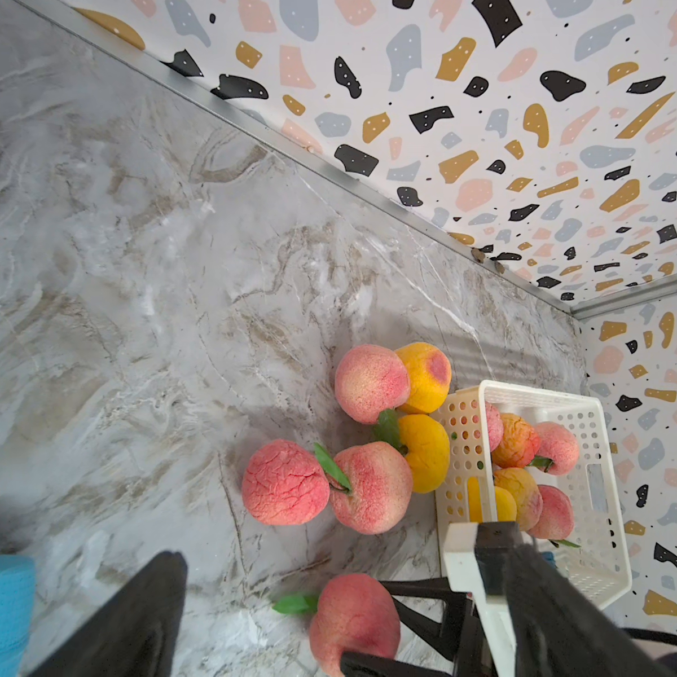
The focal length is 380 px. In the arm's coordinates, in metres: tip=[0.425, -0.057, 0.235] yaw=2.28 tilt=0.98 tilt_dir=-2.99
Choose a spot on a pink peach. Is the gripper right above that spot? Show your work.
Pink peach: at (369, 509)
Going straight down, the gripper lands at: (145, 515)
Gap right in the picture ≈ 0.150 m
Gap up in the picture ≈ 0.001 m
Picture right, in the arm's axes = (cos(yaw), sin(yaw)) = (cos(2.28), sin(2.28)) = (-0.651, 0.759)
Picture up, in the arm's axes = (-sin(yaw), cos(yaw)) = (-0.759, -0.651)
Move = gap right × picture right + gap up × picture up = 0.150 × (-0.651, 0.759) + 0.001 × (-0.759, -0.651) = (-0.098, 0.113) m
New position = tip + move = (0.425, -0.057) + (-0.098, 0.113) = (0.327, 0.056) m
Distance to move = √((-0.098)² + 0.113²) = 0.150 m
Lined up (within 0.02 m)? 0.150 ≥ 0.02, so no
